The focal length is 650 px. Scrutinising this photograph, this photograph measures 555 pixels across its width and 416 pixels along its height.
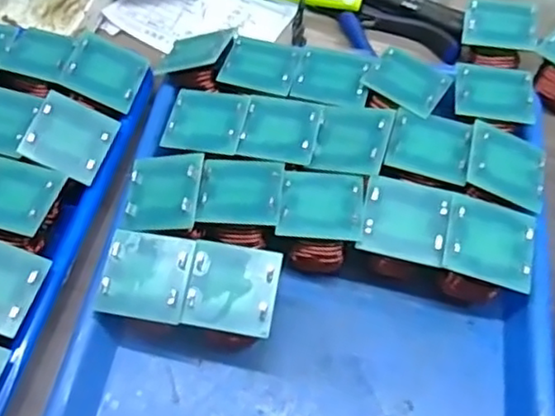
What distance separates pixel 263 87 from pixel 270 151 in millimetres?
51

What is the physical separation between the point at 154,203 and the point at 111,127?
2.53 inches

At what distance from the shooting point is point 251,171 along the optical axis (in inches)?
14.86

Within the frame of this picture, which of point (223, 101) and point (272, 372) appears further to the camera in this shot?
point (223, 101)

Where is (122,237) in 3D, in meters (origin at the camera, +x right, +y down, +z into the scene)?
(-0.084, 0.016, 0.350)

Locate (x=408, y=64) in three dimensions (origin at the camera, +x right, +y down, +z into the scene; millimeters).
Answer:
(83, -91, 412)

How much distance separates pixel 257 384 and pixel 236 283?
6.0 centimetres

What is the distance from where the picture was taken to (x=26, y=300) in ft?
1.115

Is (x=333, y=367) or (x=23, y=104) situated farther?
(x=23, y=104)

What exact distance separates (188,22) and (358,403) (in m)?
0.312

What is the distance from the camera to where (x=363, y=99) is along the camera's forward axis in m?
0.404

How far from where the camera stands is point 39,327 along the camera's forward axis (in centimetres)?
35.2

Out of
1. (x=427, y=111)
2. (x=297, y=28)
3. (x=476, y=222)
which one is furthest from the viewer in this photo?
(x=297, y=28)

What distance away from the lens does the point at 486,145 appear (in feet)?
1.234

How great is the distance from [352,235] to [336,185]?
0.109 ft

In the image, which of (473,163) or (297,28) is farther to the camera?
(297,28)

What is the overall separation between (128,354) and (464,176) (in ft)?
0.704

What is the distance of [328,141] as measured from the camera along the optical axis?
15.36 inches

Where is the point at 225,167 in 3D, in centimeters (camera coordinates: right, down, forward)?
(-3.0, -2.4, 37.9)

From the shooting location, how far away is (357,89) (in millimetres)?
405

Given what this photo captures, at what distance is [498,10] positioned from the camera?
44.2 cm

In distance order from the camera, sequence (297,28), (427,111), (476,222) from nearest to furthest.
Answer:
(476,222), (427,111), (297,28)

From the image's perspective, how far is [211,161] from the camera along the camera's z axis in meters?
0.380
